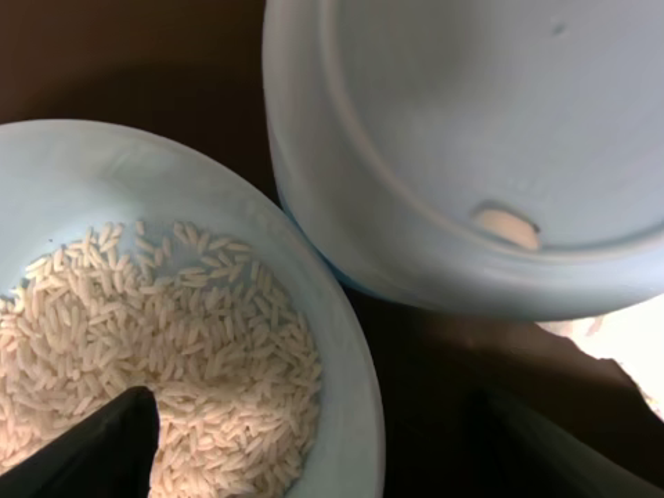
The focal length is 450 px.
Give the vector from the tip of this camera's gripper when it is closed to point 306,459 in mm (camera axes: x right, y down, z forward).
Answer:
(-1, 22, 23)

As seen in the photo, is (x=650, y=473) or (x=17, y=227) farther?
(x=650, y=473)

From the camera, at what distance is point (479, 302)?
51mm

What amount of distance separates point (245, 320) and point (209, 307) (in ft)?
0.033

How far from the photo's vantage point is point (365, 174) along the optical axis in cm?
4.2

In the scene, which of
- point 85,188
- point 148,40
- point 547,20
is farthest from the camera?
point 148,40

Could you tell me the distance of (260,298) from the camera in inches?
4.71

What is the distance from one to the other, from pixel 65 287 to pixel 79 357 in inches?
0.76

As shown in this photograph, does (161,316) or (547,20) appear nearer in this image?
(547,20)

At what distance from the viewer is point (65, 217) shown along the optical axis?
11.0cm

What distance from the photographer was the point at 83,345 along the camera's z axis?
111 millimetres

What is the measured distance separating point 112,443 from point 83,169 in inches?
2.21

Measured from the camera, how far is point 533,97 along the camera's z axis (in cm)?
4.0

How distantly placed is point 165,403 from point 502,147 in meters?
0.104

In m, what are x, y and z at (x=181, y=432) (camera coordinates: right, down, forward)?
(-0.038, 0.046, 0.111)

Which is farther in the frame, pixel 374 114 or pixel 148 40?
pixel 148 40

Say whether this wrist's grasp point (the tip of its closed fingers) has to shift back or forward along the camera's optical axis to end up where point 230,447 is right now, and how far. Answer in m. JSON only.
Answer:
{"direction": "forward", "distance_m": 0.019}

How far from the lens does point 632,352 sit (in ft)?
0.391

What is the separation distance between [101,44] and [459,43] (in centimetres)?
12.4

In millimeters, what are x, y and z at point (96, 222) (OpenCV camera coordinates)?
(-62, -7, 115)

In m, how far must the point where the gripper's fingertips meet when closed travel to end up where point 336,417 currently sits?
0.019

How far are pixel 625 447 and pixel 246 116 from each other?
0.459 feet

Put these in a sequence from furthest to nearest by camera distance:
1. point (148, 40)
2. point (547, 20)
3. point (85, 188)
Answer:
1. point (148, 40)
2. point (85, 188)
3. point (547, 20)

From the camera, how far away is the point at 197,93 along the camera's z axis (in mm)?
126

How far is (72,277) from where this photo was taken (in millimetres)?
115

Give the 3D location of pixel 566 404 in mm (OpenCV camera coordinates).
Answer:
(65, 43, 126)

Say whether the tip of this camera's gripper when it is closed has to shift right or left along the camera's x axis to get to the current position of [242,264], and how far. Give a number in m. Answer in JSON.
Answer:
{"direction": "left", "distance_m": 0.018}
